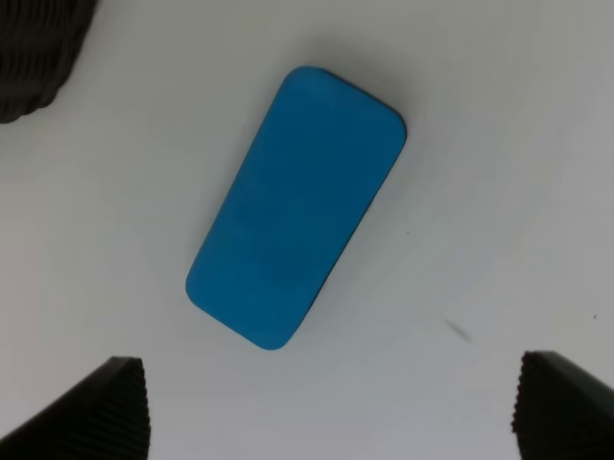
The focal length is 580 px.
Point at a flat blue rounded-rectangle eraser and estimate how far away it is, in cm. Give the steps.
Position in the image: (295, 205)
Edges: (226, 325), (357, 88)
Span in pixels = sqrt((357 - 226)^2 + (325 - 88)^2) = 271 px
Real span: about 11.2 cm
Distance from the camera = focal length * real span / span in pixels = 580 * 11.2 / 271 = 24.0 cm
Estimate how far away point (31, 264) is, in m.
0.287
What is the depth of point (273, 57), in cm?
23.0
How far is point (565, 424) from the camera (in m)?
0.100
